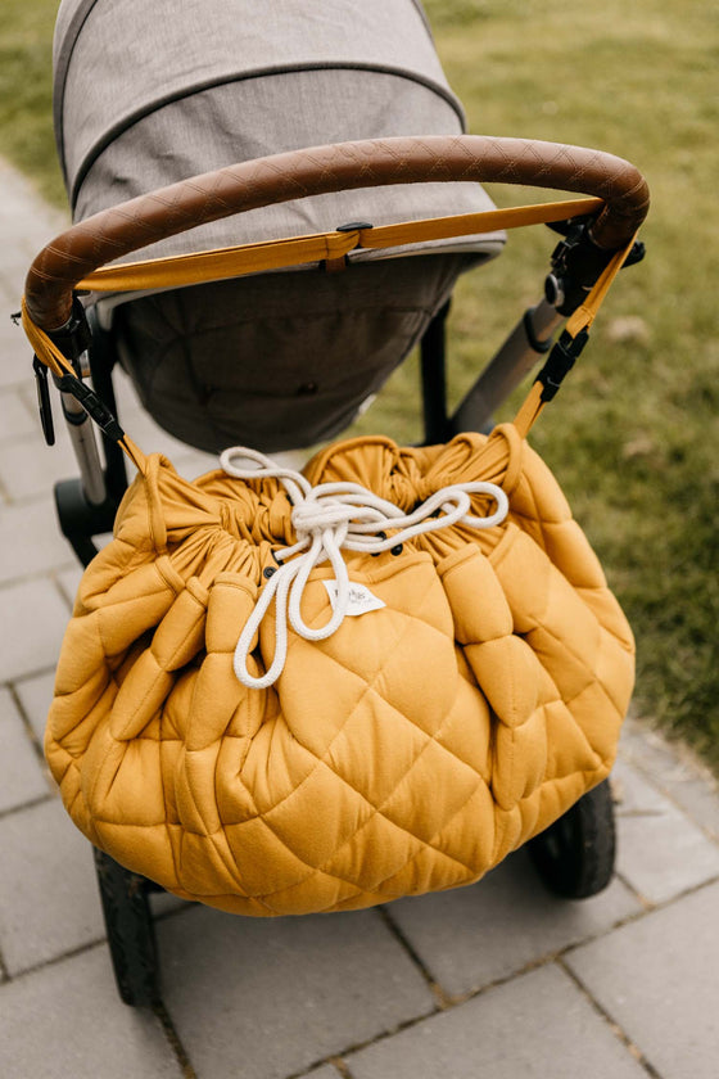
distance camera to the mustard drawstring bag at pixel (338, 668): 1.19 m
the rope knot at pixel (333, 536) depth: 1.25 m
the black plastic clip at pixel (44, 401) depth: 1.26 m
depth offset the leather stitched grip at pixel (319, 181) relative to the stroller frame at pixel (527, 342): -0.34 m
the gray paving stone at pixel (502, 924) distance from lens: 1.52 m
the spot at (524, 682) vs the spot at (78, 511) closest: the spot at (524, 682)
